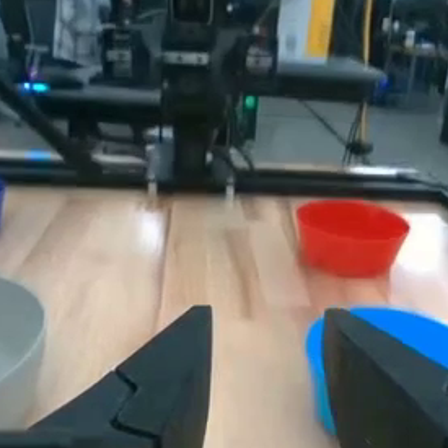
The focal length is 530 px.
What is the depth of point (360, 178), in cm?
81.0
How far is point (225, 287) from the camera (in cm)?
49.8
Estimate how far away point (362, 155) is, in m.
1.345
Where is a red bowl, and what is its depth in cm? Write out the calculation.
Location: (347, 243)
Opposite edges: (300, 238), (404, 238)
Size in pixels = 404 - 300 = 104 px
Real size ≈ 10.2 cm
Depth = focal length × real size / size in pixels = 530 × 10.2 / 104 = 52.0 cm
